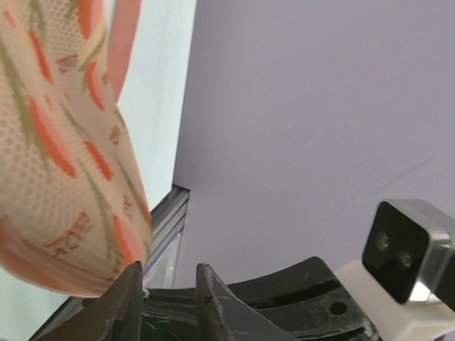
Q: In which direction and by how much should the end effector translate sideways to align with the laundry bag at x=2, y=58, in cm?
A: Close to 4.4 cm left.
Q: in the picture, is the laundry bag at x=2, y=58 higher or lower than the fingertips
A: In the picture, the laundry bag at x=2, y=58 appears higher than the fingertips.
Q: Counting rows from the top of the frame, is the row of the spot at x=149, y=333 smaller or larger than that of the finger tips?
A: The row number is larger for the spot at x=149, y=333.
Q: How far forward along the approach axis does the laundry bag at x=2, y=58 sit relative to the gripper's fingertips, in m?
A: Approximately 0.022 m.
